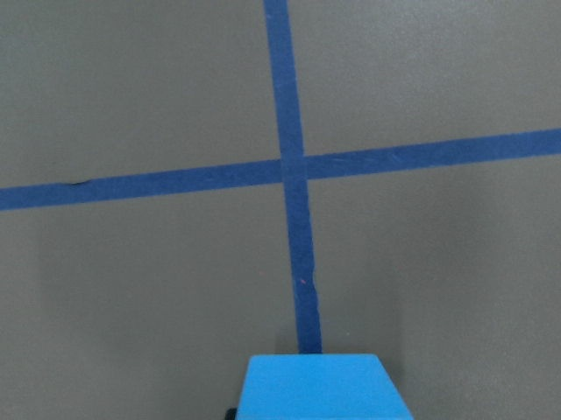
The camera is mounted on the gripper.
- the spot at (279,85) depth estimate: 171 millimeters
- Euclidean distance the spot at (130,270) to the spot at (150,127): 64 millimeters
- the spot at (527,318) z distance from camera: 161 millimeters
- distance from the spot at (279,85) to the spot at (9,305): 157 millimeters
